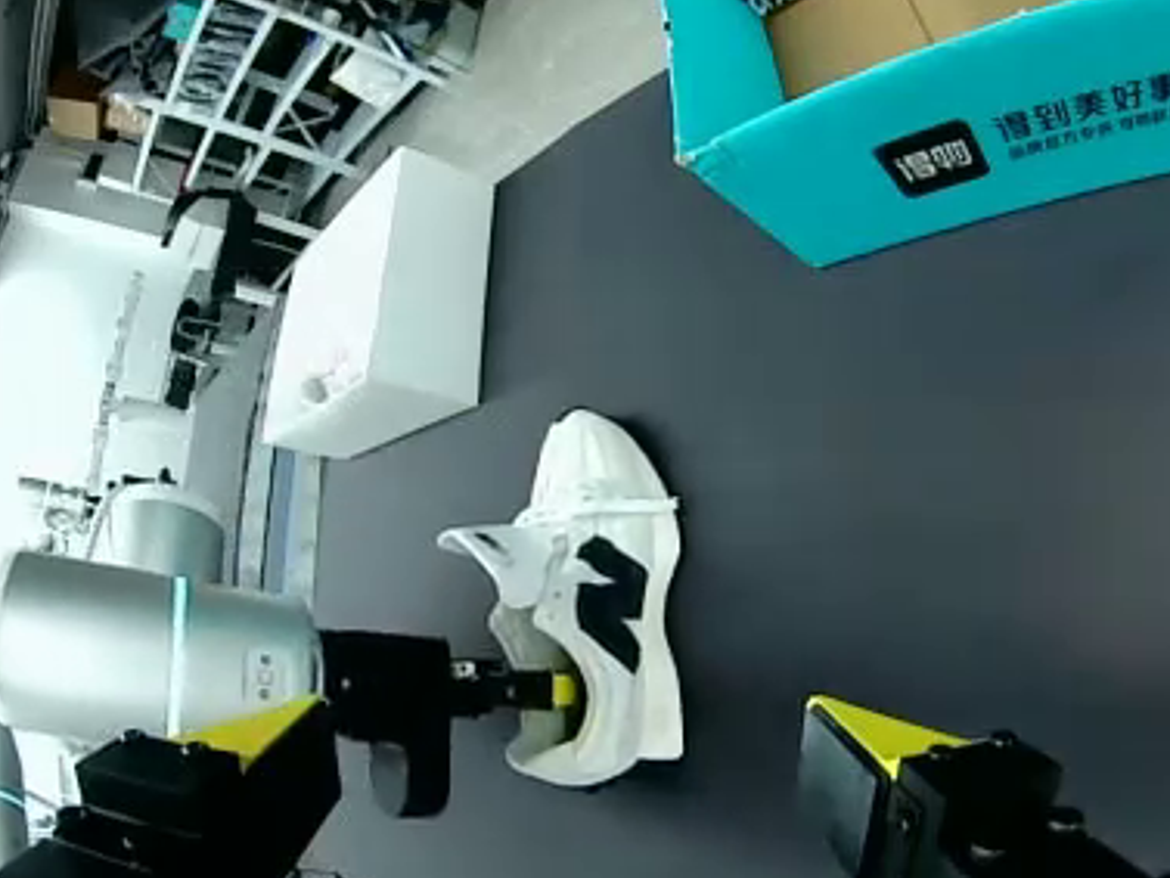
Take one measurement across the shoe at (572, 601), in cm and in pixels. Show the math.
True size ≈ 14.0 cm
Endpoints: (491, 627), (675, 569)
Size in pixels = sqrt((675 - 491)^2 + (627 - 569)^2) = 193 px
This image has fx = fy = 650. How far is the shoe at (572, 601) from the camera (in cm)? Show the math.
Distance = focal length * true size / size in pixels = 650 * 14.0 / 193 = 47.2 cm
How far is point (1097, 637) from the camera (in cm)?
25.6
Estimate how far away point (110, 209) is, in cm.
381.5
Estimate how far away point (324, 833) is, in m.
0.908
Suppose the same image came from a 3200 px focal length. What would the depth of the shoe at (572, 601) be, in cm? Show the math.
Distance = focal length * true size / size in pixels = 3200 * 14.0 / 193 = 232.1 cm
